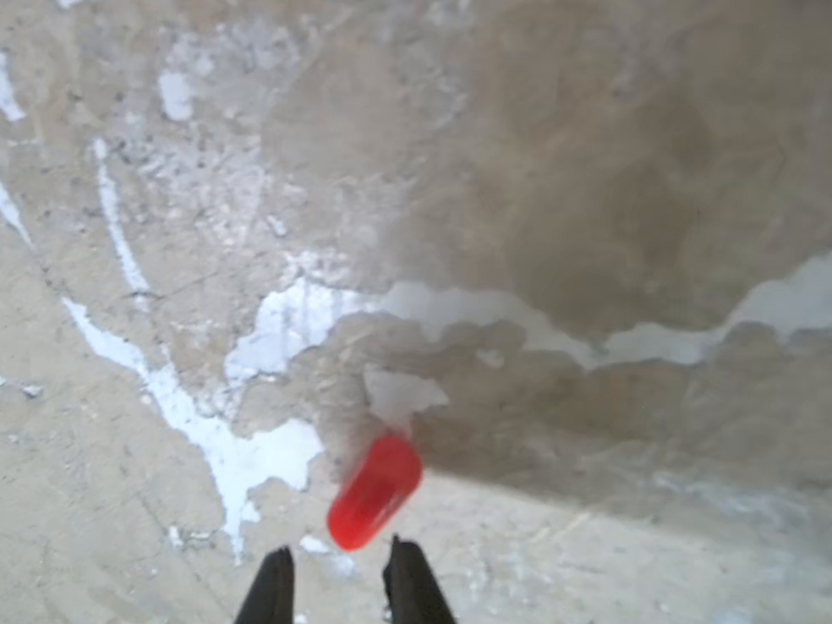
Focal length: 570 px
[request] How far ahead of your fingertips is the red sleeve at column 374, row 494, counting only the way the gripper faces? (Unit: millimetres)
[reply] ~16 millimetres
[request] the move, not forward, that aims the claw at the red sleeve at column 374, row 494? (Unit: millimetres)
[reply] 6 millimetres right and 2 millimetres up
